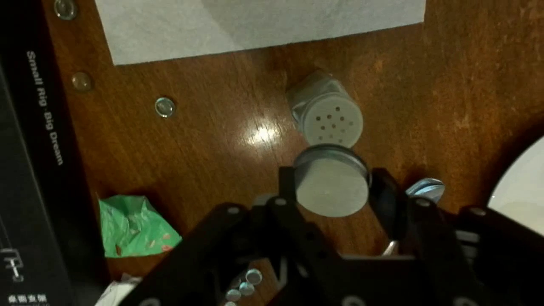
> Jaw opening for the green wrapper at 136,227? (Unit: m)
0.073 m
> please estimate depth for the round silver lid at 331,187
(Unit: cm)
16.3 cm
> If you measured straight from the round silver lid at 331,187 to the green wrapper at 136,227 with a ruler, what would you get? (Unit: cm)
23.8 cm
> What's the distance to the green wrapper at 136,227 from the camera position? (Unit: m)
0.318 m
